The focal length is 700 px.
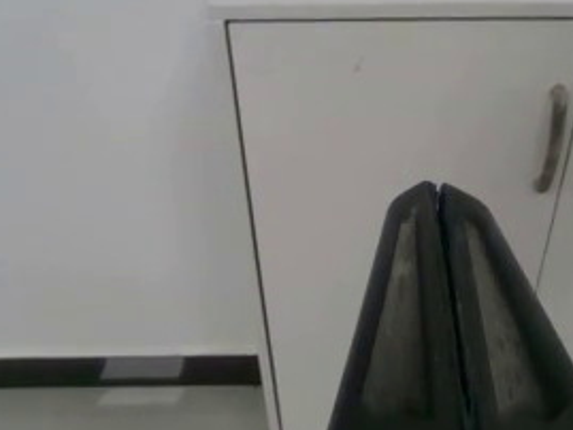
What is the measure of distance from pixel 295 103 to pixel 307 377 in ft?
1.14

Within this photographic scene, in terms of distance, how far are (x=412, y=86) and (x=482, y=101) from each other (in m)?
0.06

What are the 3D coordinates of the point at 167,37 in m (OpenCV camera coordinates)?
(-0.131, -0.201, 0.820)

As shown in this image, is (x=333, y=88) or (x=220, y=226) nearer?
(x=333, y=88)

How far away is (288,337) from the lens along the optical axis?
0.72 m

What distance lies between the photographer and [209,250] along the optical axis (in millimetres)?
1039

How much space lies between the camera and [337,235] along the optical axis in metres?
0.63

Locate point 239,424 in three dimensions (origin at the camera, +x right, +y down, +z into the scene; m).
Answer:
(-0.075, 0.350, 1.168)

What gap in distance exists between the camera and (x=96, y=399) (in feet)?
4.00

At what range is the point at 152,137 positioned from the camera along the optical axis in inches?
35.86

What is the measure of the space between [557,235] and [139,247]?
61.8 cm

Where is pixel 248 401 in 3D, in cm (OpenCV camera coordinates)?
(-6.2, 31.9, 120.1)

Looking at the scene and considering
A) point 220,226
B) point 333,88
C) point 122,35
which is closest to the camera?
point 333,88

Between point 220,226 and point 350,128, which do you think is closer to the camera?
point 350,128

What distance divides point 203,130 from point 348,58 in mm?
406

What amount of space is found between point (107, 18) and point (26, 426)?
71.7 cm

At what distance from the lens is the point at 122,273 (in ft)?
3.52

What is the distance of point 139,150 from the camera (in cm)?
92.4

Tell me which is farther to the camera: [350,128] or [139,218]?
[139,218]

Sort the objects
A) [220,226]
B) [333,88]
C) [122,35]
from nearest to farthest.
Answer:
[333,88] < [122,35] < [220,226]

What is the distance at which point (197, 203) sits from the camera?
3.219 feet

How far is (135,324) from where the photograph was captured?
1149 millimetres

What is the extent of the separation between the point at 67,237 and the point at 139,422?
0.35m
